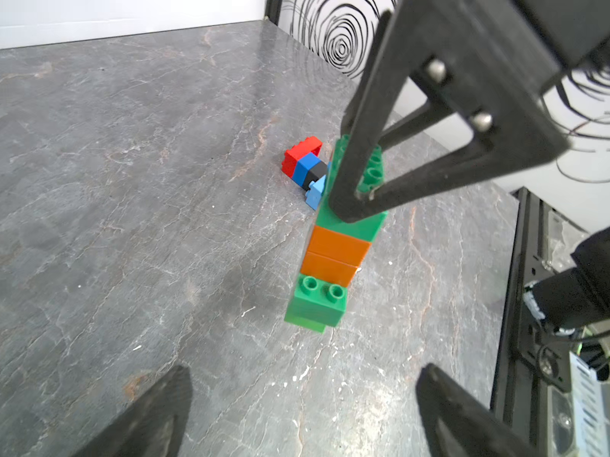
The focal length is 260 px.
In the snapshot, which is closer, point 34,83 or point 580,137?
point 34,83

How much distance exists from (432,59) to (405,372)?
26.8cm

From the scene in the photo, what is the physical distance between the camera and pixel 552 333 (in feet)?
1.09

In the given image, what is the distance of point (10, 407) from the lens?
16.4cm

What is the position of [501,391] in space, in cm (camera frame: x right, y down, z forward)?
(21.4, 16.7, 27.9)

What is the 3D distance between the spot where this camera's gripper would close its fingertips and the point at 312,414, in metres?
0.15

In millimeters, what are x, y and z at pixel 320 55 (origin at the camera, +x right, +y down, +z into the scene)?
(41, -425, 676)

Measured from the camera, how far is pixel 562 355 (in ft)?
1.04

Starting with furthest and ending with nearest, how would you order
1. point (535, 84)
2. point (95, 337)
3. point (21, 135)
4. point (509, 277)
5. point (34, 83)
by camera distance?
1. point (509, 277)
2. point (34, 83)
3. point (21, 135)
4. point (95, 337)
5. point (535, 84)

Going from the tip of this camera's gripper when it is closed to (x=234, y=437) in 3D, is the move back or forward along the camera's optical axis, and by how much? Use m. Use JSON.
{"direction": "forward", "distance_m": 0.096}

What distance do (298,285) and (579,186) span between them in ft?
2.18

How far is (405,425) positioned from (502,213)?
0.42 meters

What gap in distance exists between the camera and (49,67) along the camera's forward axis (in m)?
0.34

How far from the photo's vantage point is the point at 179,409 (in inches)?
3.36

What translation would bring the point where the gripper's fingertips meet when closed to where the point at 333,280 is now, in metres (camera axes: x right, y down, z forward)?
(0.018, -0.022, 0.059)

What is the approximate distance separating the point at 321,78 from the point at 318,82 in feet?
0.06

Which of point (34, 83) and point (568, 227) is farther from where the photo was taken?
point (568, 227)

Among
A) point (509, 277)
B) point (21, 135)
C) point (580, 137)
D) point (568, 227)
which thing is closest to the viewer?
point (21, 135)

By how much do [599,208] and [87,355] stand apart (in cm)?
82.5

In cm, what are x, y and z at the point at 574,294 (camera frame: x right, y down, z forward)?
(32.6, 7.5, 31.2)

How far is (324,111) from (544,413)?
502mm

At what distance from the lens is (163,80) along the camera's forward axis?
0.40 metres

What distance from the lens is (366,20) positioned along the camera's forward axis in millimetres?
581

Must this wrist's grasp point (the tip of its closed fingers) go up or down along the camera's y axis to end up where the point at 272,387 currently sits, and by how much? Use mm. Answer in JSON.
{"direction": "down", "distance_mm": 75}

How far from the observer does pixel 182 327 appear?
220 mm

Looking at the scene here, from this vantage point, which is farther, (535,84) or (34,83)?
(34,83)

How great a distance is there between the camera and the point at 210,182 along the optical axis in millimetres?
316
